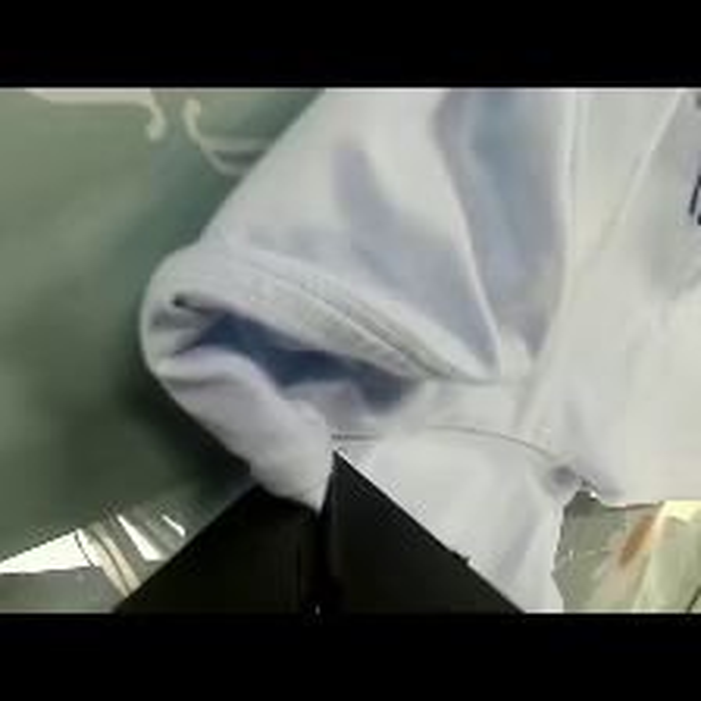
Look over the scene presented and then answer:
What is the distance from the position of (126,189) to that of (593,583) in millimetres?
397

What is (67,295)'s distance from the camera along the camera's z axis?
12.3cm

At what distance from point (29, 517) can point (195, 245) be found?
57 millimetres

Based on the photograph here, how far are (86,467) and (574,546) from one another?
12.16 inches

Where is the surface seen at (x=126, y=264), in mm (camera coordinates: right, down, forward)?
(-34, -17, 129)

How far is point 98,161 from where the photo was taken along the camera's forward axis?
4.65 inches

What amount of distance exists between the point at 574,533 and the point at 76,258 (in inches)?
12.60

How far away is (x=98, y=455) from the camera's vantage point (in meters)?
0.139

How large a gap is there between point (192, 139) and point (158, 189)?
0.035ft

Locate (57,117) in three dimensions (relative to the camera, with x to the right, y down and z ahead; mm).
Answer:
(-40, -36, 111)

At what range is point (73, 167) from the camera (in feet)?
0.379

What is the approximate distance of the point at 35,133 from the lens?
110mm

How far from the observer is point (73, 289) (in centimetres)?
12.3

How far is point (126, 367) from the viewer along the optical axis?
0.447ft

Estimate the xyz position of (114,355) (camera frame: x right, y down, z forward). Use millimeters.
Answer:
(-38, -1, 133)

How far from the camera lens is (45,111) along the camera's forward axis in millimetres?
109

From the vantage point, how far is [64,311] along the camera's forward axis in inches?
4.87
